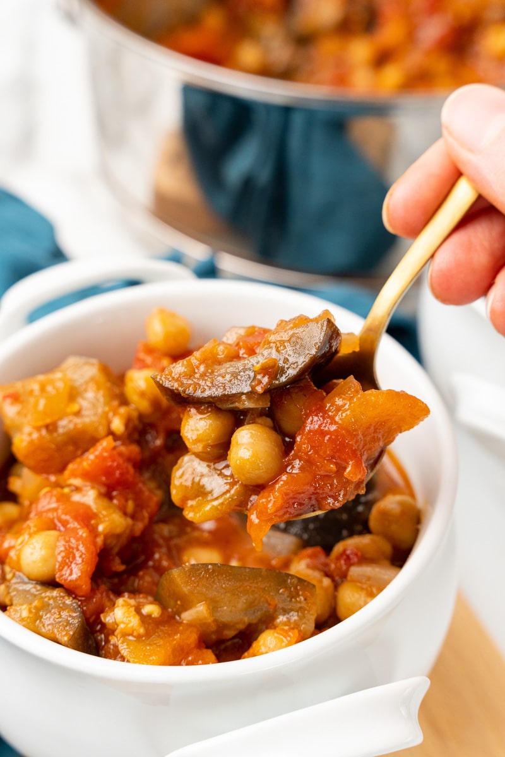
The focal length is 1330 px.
Is pixel (257, 586) nearer than 20 cm to the camera or not?
Nope

Is the gold spoon located at (394, 294) nearer than 60 cm to the camera or not?
Yep

Is the eggplant chunk located at (251, 369) nearer than 70 cm to the camera or not?
Yep

